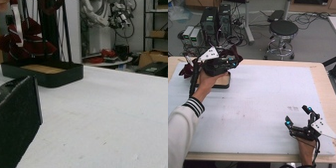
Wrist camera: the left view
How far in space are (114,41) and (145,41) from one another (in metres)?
0.551

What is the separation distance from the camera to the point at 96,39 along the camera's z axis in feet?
10.503

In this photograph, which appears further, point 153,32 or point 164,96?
point 153,32

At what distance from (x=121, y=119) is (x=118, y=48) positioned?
3124 millimetres

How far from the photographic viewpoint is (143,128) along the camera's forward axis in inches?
10.41

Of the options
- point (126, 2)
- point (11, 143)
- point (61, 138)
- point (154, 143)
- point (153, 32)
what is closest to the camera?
point (11, 143)

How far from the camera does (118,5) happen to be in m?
3.146

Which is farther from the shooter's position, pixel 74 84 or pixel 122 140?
pixel 74 84

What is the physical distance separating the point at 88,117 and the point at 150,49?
3355 mm

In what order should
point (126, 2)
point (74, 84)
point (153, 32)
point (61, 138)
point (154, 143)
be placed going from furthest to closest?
point (126, 2), point (153, 32), point (74, 84), point (61, 138), point (154, 143)

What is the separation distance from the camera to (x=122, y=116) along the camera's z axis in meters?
0.301

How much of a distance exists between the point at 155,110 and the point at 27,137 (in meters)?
0.255

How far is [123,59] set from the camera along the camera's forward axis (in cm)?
323.9

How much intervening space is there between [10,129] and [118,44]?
146.57 inches

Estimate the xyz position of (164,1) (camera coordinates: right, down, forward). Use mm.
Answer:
(1153, -1187, 2914)

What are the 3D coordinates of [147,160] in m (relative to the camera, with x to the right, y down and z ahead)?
(0.063, 0.075, 0.208)

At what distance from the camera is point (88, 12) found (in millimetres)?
2856

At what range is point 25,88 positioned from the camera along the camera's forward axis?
0.291 feet

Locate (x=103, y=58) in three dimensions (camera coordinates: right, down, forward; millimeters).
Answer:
(298, -377, 3139)

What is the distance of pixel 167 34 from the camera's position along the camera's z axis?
9.806 ft

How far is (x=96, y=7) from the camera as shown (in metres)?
3.075

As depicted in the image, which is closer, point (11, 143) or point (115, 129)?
point (11, 143)

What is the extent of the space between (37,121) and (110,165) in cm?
13.2
